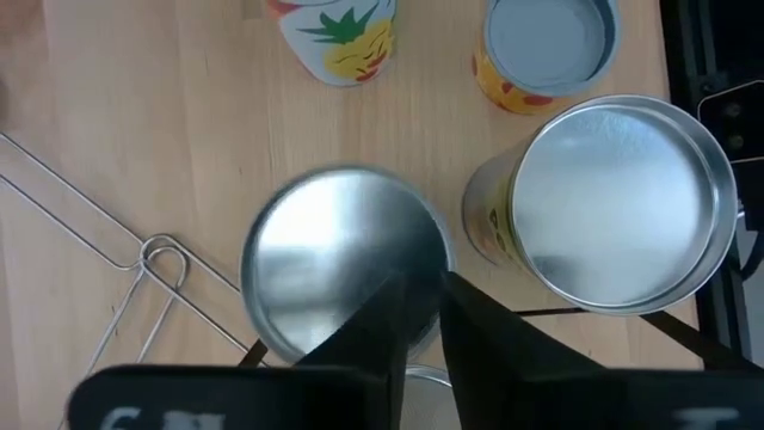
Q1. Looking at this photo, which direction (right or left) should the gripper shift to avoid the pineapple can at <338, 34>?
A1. right

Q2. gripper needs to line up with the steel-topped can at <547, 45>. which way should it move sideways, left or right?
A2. right

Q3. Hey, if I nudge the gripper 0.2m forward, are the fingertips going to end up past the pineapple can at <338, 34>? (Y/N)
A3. Y

